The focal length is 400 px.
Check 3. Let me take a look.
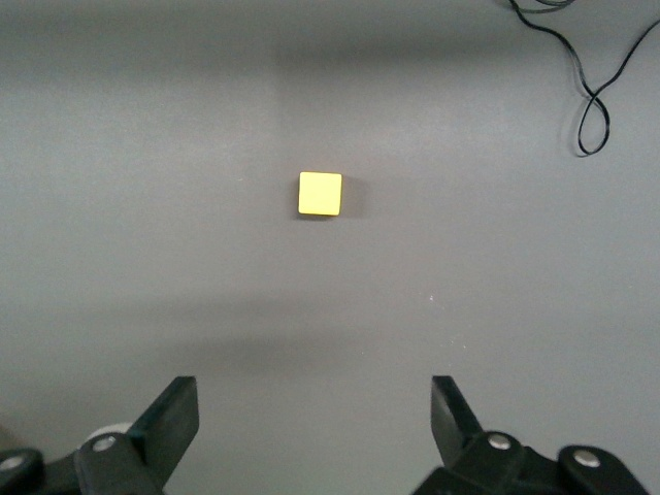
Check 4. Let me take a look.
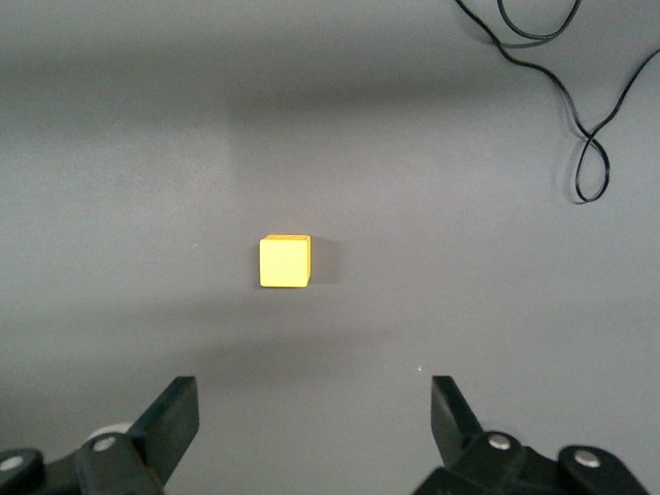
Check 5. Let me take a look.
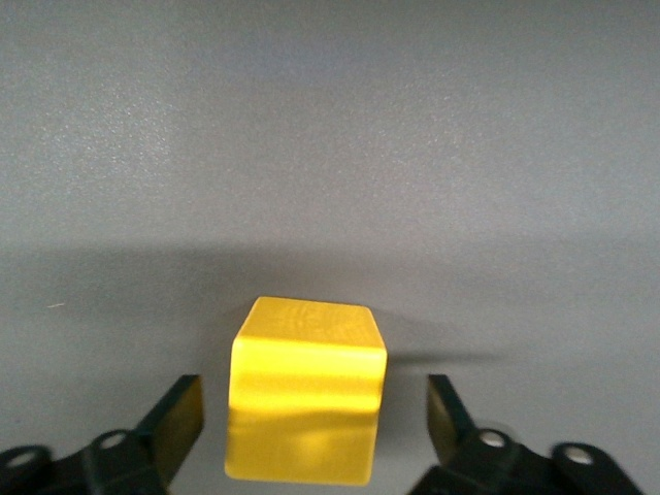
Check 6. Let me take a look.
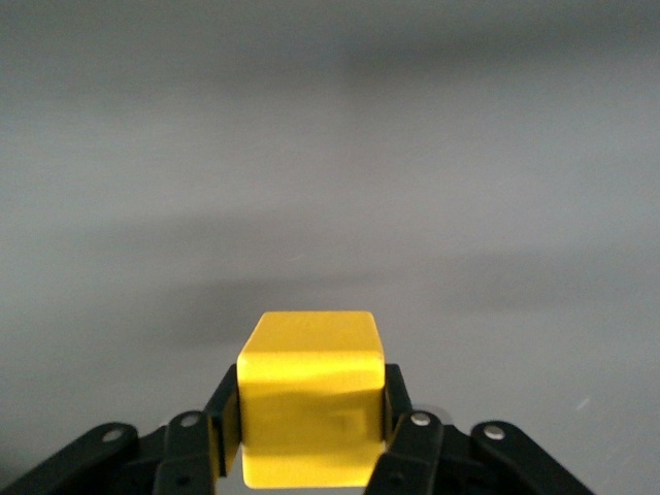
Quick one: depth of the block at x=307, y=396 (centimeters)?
13.6 cm.
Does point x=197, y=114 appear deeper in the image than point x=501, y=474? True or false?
True.
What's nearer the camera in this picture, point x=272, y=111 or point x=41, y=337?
Point x=272, y=111.
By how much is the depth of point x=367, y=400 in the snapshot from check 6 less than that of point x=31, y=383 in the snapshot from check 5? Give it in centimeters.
3.5 cm.
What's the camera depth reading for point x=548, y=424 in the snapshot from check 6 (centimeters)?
38.3 cm.
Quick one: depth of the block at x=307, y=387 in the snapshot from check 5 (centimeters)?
12.6 cm.
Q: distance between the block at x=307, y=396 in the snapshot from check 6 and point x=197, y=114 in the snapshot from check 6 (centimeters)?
24.9 cm.
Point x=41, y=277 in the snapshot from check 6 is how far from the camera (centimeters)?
34.7 cm.
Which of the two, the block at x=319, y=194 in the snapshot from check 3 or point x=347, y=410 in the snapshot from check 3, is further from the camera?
Point x=347, y=410 in the snapshot from check 3.
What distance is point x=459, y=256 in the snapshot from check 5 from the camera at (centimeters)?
17.3 cm.
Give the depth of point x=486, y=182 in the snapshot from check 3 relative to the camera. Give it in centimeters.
52.7 cm.
